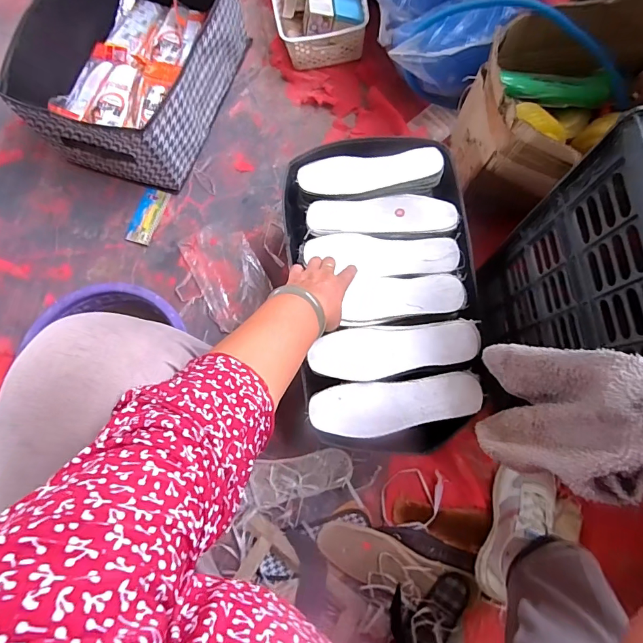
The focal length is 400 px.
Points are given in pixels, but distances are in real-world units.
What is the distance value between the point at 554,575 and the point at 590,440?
0.35 metres

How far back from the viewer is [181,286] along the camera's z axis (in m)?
0.81

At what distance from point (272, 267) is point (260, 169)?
220mm

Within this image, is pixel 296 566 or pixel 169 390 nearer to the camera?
pixel 169 390

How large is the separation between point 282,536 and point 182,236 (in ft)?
1.95

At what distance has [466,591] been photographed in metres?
0.67

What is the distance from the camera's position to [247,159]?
2.831 ft

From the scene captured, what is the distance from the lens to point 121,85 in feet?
2.75

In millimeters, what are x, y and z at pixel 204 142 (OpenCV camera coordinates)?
(-251, -388, 866)

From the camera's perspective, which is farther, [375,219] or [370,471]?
[370,471]

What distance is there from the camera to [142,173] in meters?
0.81

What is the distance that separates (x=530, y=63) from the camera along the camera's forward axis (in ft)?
2.20

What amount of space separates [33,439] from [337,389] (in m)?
0.35

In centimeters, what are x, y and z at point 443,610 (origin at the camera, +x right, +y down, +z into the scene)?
(19.7, 46.3, 66.2)

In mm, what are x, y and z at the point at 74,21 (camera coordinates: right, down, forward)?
(-497, -608, 811)

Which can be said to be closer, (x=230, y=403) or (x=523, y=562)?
(x=230, y=403)

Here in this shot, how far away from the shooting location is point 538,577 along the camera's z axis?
1.648 feet

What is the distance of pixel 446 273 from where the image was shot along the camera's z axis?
1.953ft

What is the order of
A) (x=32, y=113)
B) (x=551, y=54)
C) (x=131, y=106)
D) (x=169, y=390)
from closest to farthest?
(x=169, y=390), (x=551, y=54), (x=32, y=113), (x=131, y=106)

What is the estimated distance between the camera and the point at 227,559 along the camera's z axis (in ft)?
2.31

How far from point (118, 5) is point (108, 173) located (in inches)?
15.38

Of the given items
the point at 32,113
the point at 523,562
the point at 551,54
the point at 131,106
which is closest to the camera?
the point at 523,562

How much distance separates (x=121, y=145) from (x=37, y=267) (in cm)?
32.0
